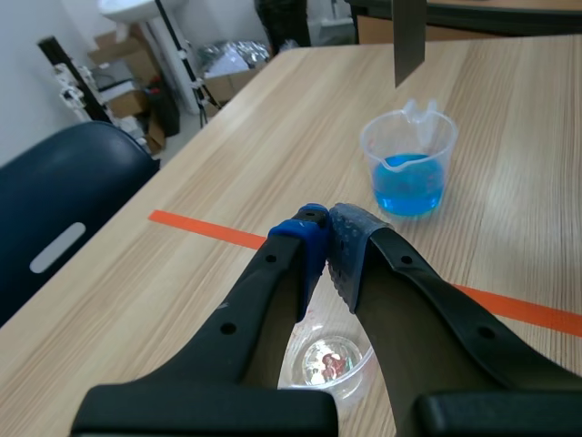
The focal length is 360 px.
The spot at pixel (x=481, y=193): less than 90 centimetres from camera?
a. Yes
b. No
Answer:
a.
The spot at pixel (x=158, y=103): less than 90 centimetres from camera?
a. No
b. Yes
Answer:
a.
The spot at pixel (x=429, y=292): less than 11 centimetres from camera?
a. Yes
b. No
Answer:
a.
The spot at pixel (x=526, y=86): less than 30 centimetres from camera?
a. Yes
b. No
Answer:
b.
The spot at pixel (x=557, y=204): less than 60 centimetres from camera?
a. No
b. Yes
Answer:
b.
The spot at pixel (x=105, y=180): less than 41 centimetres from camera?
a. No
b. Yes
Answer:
a.
